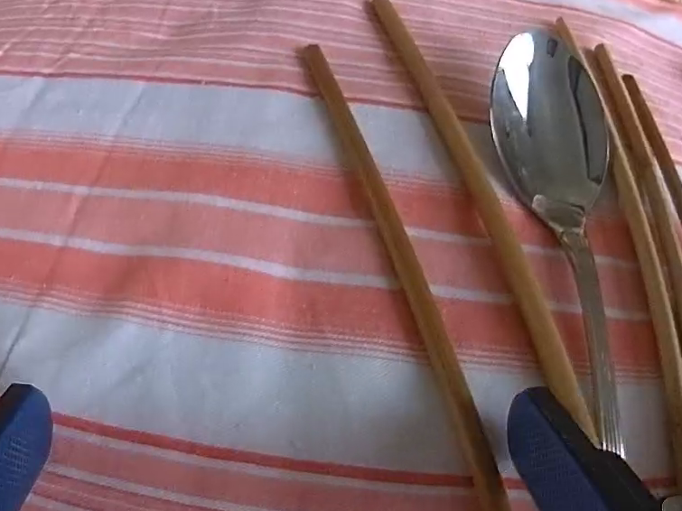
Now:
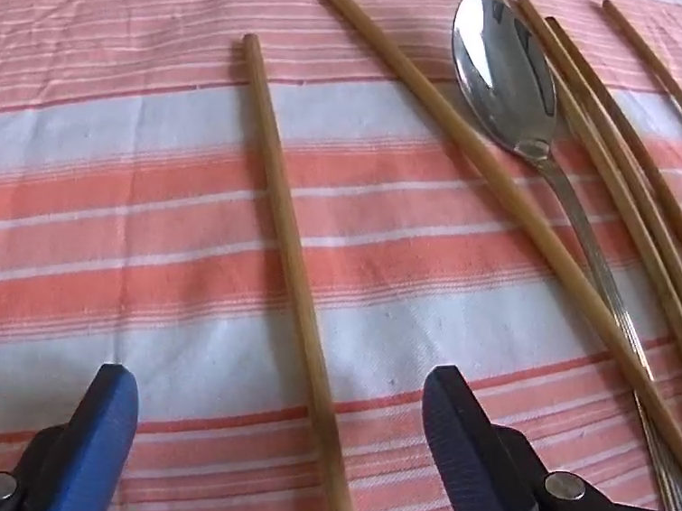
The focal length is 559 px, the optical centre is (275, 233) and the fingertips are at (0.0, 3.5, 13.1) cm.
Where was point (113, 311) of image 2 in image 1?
[35, 286]
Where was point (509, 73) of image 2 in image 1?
[552, 122]
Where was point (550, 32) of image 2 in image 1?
[623, 90]
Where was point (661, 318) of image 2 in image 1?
[666, 453]
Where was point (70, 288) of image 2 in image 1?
[8, 254]
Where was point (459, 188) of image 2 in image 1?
[454, 243]
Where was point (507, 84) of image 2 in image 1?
[546, 134]
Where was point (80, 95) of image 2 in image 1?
[90, 71]
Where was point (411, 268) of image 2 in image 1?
[358, 321]
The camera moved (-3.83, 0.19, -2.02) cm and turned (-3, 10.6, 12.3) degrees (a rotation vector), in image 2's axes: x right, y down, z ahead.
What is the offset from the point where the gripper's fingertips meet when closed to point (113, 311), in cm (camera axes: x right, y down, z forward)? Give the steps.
Match in image 1: (35, 286)
Lens distortion: noticeable, but triangulation still works here
With the camera's turn undone = (35, 286) rotated by (3, -10.6, -12.3) degrees = (-81, 327)
Parallax in x = -81 - 113 = -194 px
Pixels from centre = -81 - 275 = -356 px
Depth = (focal length · move right - pixels from centre · move ahead) / parallax = (559 · (-3.83) - (-356) · (-2.02)) / (-194) = (-2140.97 - 719.12) / (-194) = -2860.09 / (-194) = 14.7 cm
Right of the camera ≈ -4.4 cm
Down from the camera ≈ 2.2 cm
Offset = (right, down, depth) - fingertips = (-4.4, 2.2, 14.7) - (0.0, 3.5, 13.1) = (-4.4, -1.3, 1.6) cm
Between the fingers? no
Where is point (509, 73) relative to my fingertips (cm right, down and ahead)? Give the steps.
Match in image 1: (552, 122)
Lens distortion: noticeable, but triangulation still works here
With the camera's turn undone = (552, 122) rotated by (3, -10.6, -12.3) degrees = (406, 57)
Parallax in x = 406 - 509 = -103 px
Pixels from centre = 406 - 275 = 131 px
Depth = (focal length · move right - pixels from centre · move ahead) / parallax = (559 · (-3.83) - 131 · (-2.02)) / (-103) = (-2140.97 - (-264.62)) / (-103) = -1876.35 / (-103) = 18.2 cm
Right of the camera ≈ 8.4 cm
Down from the camera ≈ -5.7 cm
Offset = (right, down, depth) - fingertips = (8.4, -5.7, 18.2) - (0.0, 3.5, 13.1) = (8.4, -9.2, 5.1) cm
Between the fingers? no
